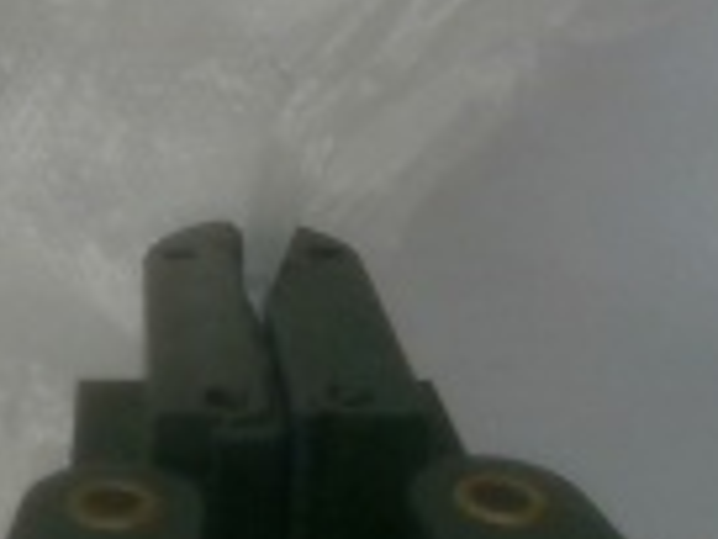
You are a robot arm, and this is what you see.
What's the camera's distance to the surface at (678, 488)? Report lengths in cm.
14.4 cm
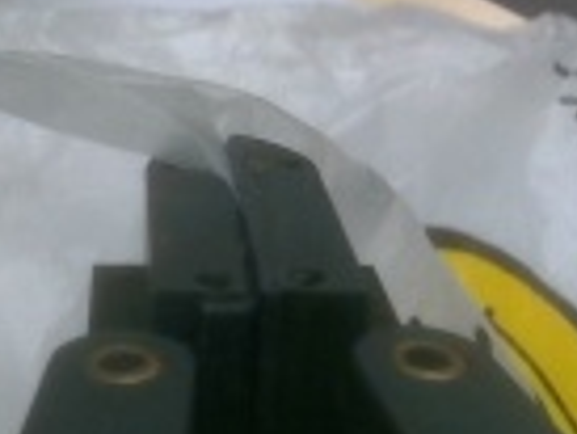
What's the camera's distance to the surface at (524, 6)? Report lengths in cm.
193.3 cm
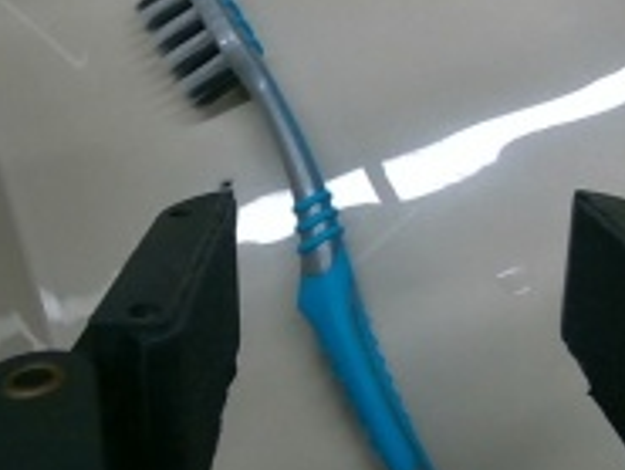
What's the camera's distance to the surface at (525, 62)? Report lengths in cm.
14.7 cm
